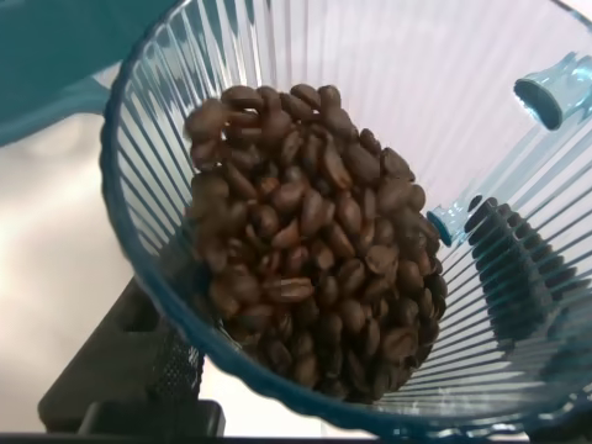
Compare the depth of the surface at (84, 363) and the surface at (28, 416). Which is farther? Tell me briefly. Farther: the surface at (28, 416)
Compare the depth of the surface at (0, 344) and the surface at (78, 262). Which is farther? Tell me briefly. Farther: the surface at (78, 262)
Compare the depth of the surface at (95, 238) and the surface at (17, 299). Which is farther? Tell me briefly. Farther: the surface at (95, 238)
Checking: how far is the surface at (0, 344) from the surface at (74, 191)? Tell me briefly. The distance is about 77 millimetres.
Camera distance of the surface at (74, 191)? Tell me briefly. 211 millimetres or so.
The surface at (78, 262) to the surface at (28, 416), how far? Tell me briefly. Roughly 75 millimetres.
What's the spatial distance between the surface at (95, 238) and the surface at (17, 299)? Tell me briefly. I get 48 millimetres.
